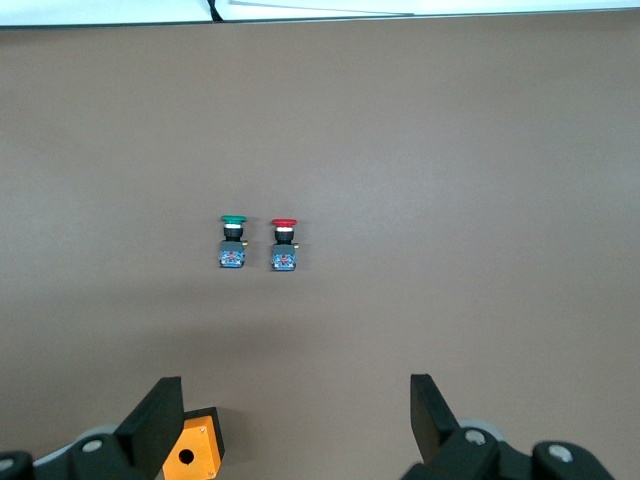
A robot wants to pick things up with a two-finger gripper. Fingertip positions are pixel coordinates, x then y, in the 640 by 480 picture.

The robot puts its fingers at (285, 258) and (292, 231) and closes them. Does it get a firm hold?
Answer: No

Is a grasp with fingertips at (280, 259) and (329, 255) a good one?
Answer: No

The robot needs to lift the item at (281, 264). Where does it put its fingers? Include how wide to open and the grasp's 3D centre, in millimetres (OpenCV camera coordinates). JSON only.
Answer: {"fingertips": [[267, 245], [301, 244]], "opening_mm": 53, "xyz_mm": [-58, 5, 603]}

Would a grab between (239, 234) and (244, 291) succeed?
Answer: No

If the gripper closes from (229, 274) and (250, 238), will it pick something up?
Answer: Yes

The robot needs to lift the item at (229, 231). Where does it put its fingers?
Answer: [[217, 240], [254, 242]]

